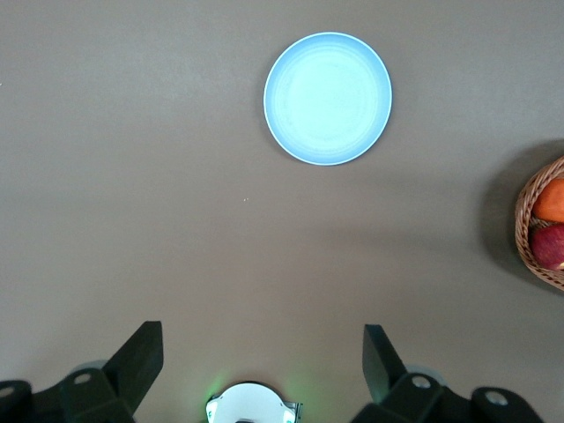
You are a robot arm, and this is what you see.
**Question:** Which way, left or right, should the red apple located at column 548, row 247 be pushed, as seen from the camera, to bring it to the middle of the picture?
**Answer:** left

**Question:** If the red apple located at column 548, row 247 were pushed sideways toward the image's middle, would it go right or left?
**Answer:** left

